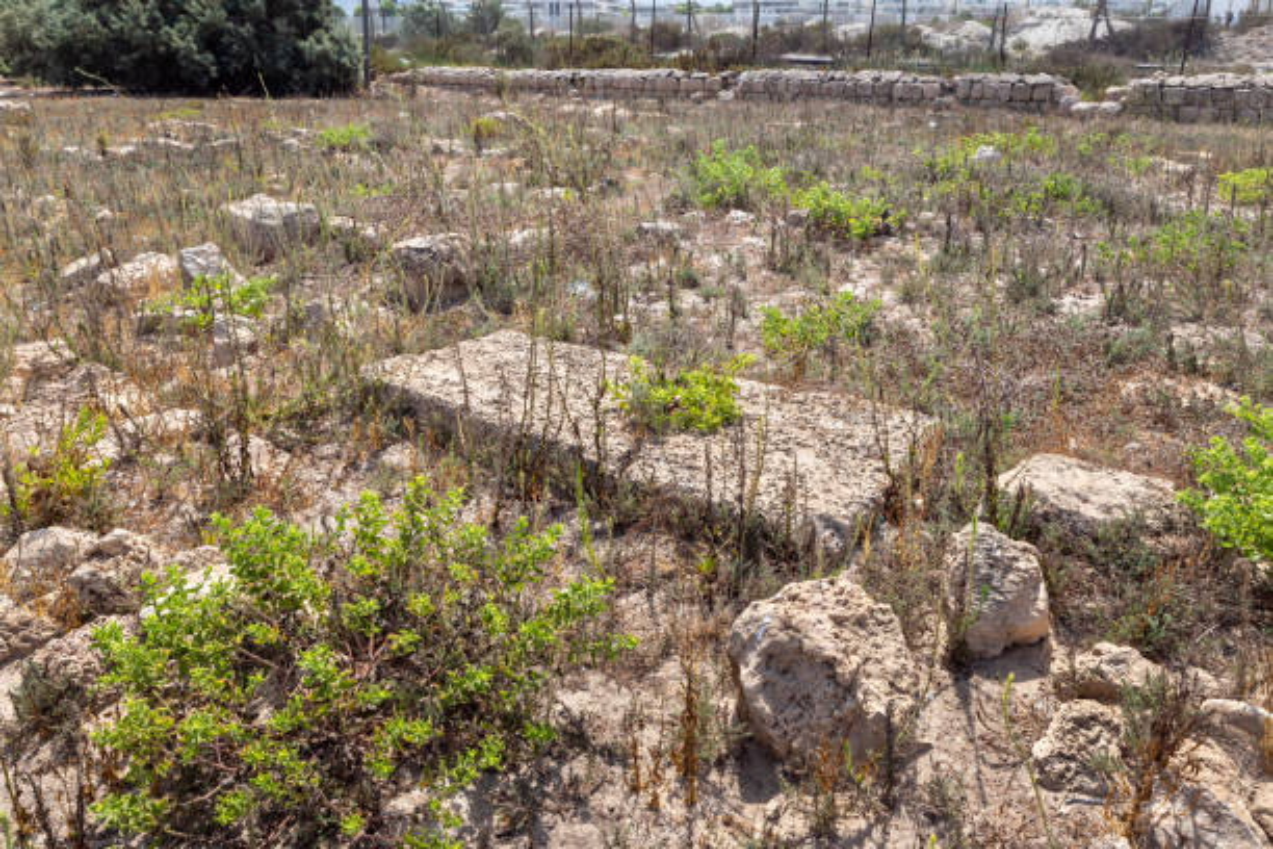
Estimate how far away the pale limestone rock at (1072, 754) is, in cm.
239.8
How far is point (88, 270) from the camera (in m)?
5.941
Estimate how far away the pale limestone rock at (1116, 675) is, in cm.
262.3
